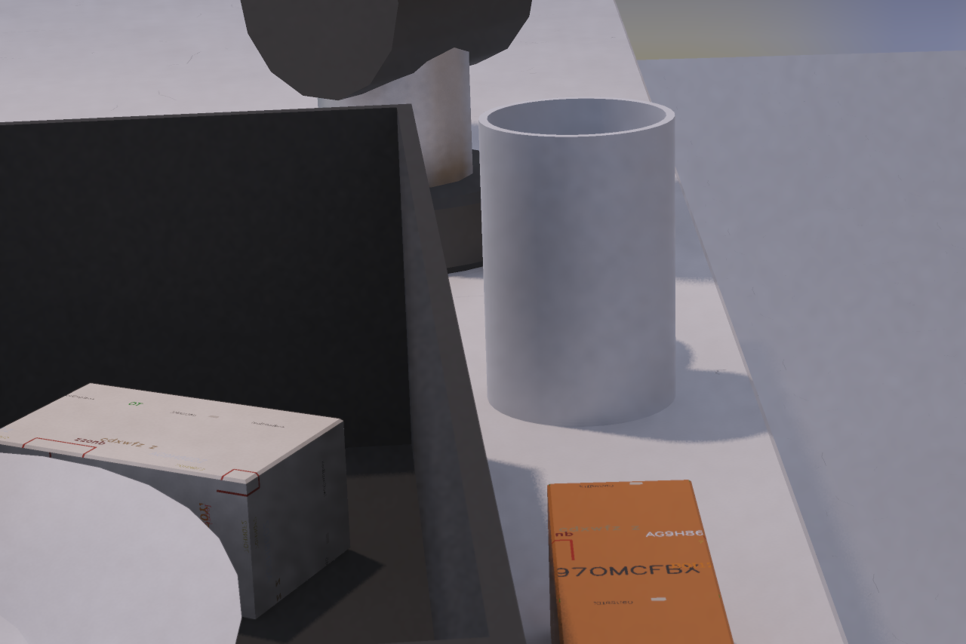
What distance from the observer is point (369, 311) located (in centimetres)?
68.3

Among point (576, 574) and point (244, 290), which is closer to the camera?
point (576, 574)

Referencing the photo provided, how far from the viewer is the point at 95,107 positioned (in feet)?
4.287

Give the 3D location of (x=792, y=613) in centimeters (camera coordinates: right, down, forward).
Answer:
(8.6, 8.1, 57.0)

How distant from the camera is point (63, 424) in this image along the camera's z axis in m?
0.604

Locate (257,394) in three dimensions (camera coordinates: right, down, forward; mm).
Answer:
(-76, 25, 689)

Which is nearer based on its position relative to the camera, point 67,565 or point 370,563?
point 67,565

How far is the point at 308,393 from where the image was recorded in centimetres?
69.0

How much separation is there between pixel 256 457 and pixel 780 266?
8.673 feet

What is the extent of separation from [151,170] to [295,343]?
0.246 ft

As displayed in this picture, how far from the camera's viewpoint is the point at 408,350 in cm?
67.3

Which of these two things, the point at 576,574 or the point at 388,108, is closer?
the point at 576,574

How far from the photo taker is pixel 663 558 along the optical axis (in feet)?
1.642

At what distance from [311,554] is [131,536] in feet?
0.245

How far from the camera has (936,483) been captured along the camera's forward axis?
7.541ft

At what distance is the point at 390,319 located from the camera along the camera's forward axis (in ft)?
2.246

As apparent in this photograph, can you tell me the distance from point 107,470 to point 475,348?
0.873 feet

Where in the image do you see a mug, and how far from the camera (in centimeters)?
(579, 259), 70.0 centimeters
